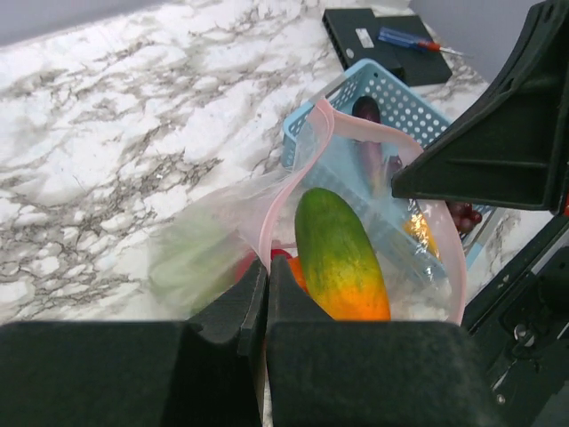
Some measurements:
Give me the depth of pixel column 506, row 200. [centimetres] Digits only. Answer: 18.9
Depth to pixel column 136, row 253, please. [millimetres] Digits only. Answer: 438
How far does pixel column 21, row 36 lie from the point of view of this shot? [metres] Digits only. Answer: 0.532
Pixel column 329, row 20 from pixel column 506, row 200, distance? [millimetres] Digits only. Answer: 586
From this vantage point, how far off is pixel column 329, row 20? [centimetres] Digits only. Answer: 65.0
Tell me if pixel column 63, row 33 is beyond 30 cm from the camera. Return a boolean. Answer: true
